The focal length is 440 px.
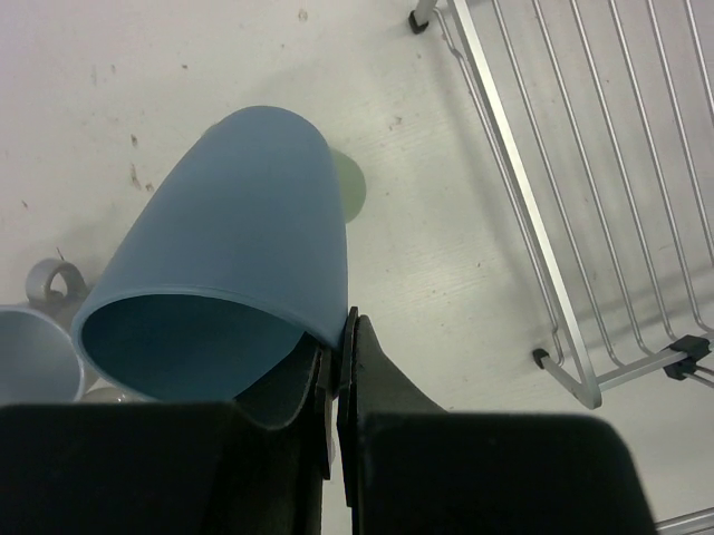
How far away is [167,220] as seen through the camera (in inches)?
4.63

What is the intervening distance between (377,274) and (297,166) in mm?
233

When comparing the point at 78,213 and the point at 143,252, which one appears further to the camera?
the point at 78,213

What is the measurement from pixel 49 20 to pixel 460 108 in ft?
1.042

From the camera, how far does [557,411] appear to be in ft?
1.316

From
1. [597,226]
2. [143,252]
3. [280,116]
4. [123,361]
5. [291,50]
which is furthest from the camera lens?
[597,226]

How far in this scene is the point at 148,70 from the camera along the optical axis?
1.088 ft

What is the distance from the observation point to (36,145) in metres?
0.342

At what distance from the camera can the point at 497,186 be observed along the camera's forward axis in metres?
0.355

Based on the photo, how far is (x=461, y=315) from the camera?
1.245 feet

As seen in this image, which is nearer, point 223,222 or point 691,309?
point 223,222

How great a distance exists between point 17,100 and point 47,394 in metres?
0.226

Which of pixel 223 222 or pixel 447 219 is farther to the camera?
pixel 447 219

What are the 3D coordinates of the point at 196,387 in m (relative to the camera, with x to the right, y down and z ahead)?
(-0.059, 0.041, 0.152)

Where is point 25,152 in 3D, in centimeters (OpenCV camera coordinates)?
(-27.1, -9.5, 34.3)

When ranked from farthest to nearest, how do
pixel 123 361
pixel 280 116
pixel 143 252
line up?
pixel 280 116 → pixel 123 361 → pixel 143 252

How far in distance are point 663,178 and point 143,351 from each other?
396mm

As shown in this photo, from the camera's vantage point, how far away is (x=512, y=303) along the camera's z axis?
0.377 m

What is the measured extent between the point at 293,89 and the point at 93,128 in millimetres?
162

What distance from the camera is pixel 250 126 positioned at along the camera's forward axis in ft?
0.511

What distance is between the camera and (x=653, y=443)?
0.411 meters

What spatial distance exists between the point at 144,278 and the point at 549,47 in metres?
0.345

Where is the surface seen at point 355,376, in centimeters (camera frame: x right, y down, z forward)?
(-0.2, 2.2, 9.1)
